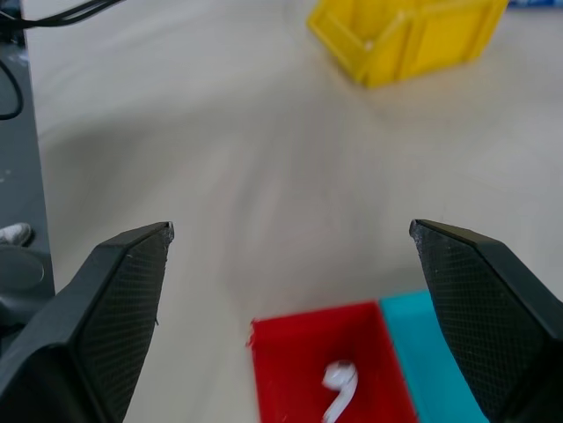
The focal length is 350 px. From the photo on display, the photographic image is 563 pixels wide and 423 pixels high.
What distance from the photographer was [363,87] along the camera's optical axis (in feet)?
1.158

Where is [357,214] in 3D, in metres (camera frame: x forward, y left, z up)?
(0.260, -0.062, -0.003)

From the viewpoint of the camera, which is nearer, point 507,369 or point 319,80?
point 507,369

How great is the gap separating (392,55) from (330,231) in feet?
0.617

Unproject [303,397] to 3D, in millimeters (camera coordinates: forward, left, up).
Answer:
(179, -15, -97)

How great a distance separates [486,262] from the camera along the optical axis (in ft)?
0.230

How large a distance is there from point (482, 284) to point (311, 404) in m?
0.138

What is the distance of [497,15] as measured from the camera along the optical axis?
0.332 m

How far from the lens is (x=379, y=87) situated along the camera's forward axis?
0.352 m

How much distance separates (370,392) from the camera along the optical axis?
176 millimetres

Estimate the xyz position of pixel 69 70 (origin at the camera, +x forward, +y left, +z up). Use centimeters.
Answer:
(39.9, 23.6, 16.0)

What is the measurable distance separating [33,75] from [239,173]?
0.975ft

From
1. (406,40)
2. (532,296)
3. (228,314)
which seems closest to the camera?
(532,296)

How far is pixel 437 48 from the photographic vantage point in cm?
33.8

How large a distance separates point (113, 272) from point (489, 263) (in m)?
0.074

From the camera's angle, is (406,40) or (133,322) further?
(406,40)

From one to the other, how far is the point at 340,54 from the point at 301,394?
12.15 inches

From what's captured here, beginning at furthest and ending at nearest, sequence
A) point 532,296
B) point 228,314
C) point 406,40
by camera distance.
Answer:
point 406,40, point 228,314, point 532,296

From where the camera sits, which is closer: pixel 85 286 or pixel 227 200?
pixel 85 286

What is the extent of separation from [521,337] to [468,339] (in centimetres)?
1.5

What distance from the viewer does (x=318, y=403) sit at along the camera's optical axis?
0.177 meters

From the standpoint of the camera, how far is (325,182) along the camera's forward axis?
0.919 ft

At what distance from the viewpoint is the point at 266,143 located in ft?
1.018
